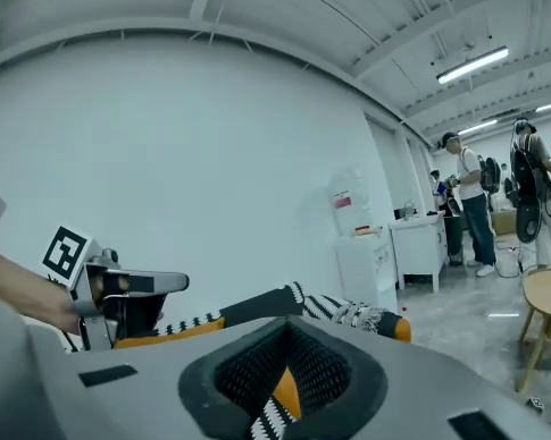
- Can you tell how far the surface at column 398, row 244 is from the camera? Say it as you would aloud.
- One hundred sixty-seven centimetres
- Find the distance between the surface at column 189, row 108 and the camera. Say it as you would aloud.
- Ninety-four centimetres
- What's the z-distance of the surface at column 158, row 233 from the camera? Say it as you would aloud.
- Seventy-six centimetres
- Find the distance between the surface at column 208, row 212 and the camera. Say it as you would aloud.
- Eighty-nine centimetres
- If I'm looking through this camera, how far away is the surface at column 364, row 311? Say it as you would aloud.
- Sixty-two centimetres
- Which is further into the scene, the surface at column 308, row 142 or the surface at column 343, row 191?
- The surface at column 308, row 142
- Kindly provide the distance between the surface at column 343, row 191 and the surface at column 158, row 233. Say it as you would aloud.
- One hundred fourteen centimetres
